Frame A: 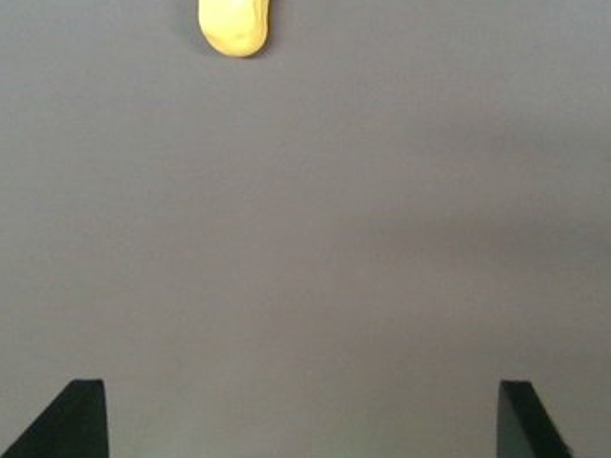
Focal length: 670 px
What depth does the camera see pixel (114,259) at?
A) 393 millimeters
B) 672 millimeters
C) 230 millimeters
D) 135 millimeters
B) 672 millimeters
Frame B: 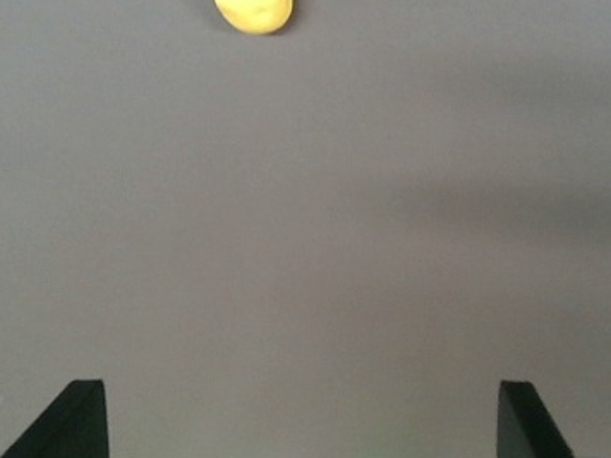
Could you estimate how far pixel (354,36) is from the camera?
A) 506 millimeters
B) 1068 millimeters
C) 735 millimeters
A) 506 millimeters
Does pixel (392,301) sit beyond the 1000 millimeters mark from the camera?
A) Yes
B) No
B) No
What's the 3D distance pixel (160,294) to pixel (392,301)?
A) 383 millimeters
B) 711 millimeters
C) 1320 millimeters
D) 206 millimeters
D) 206 millimeters
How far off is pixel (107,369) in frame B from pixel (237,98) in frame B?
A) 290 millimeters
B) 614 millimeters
A) 290 millimeters
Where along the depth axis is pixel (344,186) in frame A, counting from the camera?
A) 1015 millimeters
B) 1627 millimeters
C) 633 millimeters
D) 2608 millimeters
C) 633 millimeters
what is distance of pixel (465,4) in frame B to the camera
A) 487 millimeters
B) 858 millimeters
A) 487 millimeters
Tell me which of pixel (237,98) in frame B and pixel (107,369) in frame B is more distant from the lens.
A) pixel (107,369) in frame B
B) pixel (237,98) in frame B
A) pixel (107,369) in frame B
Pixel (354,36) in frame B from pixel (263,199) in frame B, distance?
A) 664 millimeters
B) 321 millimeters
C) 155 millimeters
C) 155 millimeters
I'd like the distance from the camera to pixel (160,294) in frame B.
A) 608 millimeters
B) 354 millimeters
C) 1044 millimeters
A) 608 millimeters
